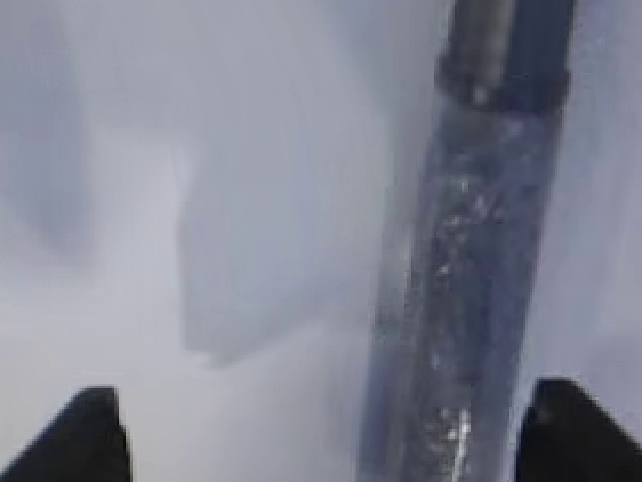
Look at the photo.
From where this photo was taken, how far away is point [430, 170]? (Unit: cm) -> 12.1 cm
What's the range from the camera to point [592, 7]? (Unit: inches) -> 4.7 in
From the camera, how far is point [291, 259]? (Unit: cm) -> 13.9 cm
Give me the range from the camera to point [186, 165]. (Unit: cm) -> 13.4 cm
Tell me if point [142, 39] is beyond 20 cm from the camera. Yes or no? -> no
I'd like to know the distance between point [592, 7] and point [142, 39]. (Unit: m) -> 0.050 m
